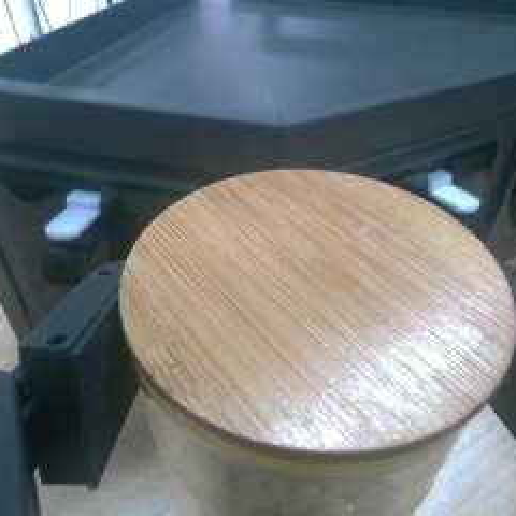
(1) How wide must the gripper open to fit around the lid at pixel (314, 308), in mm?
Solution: 59mm
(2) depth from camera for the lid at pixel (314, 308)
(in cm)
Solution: 7.1cm
